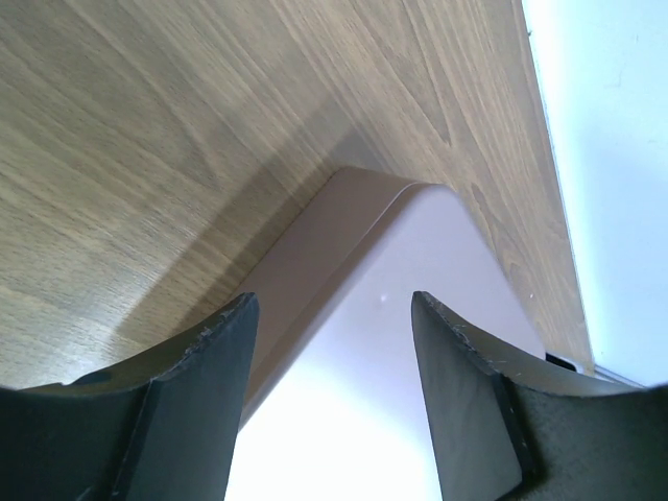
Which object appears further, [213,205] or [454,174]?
[454,174]

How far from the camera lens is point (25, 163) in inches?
5.62

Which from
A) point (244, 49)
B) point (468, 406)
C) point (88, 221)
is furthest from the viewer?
point (244, 49)

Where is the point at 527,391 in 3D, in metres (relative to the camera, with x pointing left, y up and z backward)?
(-0.029, -0.021, -0.062)

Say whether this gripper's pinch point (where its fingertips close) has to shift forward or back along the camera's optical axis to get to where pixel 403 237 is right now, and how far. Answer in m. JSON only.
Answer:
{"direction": "forward", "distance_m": 0.035}

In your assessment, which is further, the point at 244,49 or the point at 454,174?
the point at 454,174

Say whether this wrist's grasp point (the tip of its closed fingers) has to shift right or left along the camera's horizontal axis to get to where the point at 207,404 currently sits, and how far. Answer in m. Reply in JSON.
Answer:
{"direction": "left", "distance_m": 0.030}

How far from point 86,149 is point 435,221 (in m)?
0.151

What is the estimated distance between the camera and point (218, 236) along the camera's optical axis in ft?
0.656

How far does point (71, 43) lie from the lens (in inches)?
5.56

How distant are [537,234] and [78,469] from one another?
1.544 feet

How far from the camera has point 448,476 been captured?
10.5 centimetres

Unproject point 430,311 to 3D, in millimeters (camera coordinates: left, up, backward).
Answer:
(-28, -18, -125)

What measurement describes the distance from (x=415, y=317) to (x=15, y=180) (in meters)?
0.150

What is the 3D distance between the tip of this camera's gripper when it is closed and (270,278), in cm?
6.4

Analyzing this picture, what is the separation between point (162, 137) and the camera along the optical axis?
0.169 metres

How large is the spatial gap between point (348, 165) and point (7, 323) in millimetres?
176

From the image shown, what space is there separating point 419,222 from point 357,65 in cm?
10.0

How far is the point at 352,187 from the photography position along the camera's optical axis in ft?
0.717

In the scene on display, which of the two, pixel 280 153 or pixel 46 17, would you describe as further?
pixel 280 153

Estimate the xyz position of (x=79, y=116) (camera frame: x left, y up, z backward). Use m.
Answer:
(0.095, 0.051, -0.149)

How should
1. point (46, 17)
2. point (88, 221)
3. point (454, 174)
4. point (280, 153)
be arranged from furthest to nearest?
1. point (454, 174)
2. point (280, 153)
3. point (88, 221)
4. point (46, 17)

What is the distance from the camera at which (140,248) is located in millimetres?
177

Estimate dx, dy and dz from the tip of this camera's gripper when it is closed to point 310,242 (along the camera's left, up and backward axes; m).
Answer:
(0.012, 0.023, -0.057)

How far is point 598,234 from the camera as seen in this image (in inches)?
20.02

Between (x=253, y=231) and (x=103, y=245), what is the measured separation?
7.0cm

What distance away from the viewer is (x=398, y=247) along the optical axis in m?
0.183
